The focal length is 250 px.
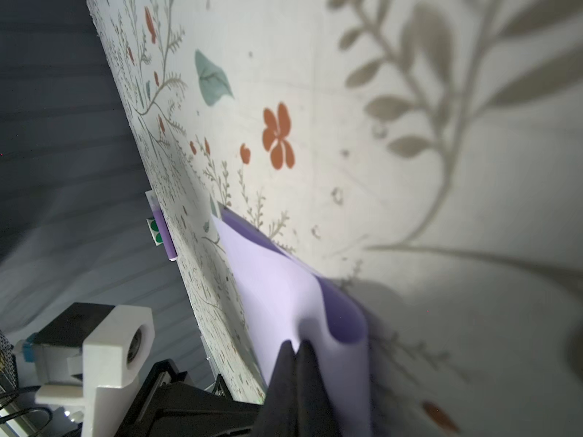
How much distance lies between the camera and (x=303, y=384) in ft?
0.235

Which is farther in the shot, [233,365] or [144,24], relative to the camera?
[233,365]

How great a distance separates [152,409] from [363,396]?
16.5 cm

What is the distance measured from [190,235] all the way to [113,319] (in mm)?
115

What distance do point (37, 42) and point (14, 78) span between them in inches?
2.66

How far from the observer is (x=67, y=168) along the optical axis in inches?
18.60

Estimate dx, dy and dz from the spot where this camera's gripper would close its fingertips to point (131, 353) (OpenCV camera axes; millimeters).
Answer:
(-97, 25, 52)

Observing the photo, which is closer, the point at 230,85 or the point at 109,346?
the point at 230,85

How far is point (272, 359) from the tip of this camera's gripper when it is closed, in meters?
0.051

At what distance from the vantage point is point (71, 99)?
0.449 meters

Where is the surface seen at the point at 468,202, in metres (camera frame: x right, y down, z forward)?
(0.025, -0.002, 0.034)

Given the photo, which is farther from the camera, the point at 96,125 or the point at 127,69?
the point at 96,125

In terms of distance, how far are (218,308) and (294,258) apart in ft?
0.670

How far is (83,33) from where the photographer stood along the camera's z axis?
43.4cm

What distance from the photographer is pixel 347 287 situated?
0.062 meters

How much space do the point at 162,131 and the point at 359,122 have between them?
202 mm

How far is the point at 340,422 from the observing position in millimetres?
69

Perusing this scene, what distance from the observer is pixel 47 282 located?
1.647 feet

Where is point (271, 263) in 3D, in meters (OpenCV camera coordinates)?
(-0.008, 0.016, 0.098)

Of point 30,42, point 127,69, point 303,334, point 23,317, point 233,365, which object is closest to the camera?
point 303,334

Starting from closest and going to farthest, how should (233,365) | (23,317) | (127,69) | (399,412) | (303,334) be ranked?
(399,412)
(303,334)
(127,69)
(233,365)
(23,317)

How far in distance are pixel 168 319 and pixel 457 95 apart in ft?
2.542

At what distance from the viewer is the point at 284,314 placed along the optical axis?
102 millimetres

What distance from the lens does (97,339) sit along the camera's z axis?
133 millimetres

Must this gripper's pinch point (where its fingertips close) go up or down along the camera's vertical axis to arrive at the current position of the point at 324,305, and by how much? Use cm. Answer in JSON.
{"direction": "up", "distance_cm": 2.5}

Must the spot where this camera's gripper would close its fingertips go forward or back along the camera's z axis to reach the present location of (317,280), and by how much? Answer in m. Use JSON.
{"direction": "back", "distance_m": 0.024}

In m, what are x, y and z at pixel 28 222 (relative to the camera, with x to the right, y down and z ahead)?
(-0.479, 0.007, 0.462)
